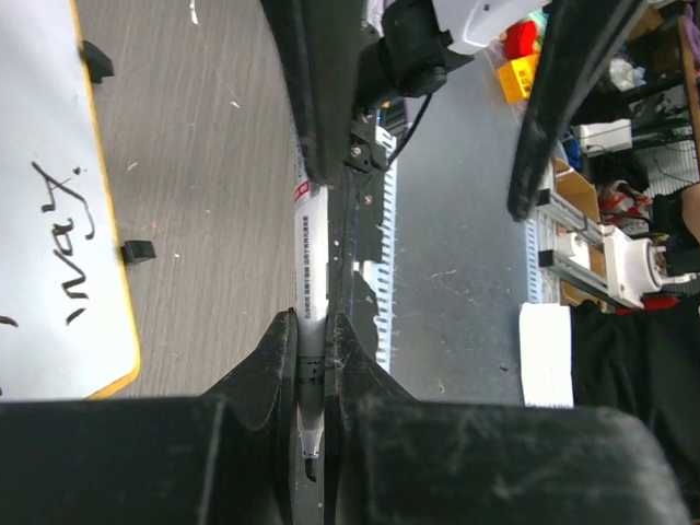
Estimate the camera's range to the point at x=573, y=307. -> I'd estimate 108.0 centimeters.
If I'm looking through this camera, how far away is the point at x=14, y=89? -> Roughly 21.7 centimeters.
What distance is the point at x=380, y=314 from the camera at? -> About 52.9 centimeters.
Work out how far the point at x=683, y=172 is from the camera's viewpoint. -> 349.4 centimeters, roughly.
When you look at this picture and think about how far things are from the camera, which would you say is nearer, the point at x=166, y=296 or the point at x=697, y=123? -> The point at x=166, y=296 is closer.
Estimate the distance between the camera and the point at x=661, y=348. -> Somewhere near 101.8 centimeters.
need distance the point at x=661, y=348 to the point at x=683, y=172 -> It comes to 311.3 centimeters.
